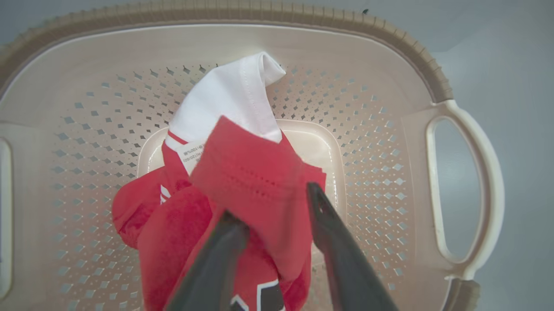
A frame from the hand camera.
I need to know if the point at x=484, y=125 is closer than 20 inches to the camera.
Yes.
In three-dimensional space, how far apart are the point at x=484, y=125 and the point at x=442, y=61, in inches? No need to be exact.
Roughly 4 inches.
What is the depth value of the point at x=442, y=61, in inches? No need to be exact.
Roughly 10 inches.
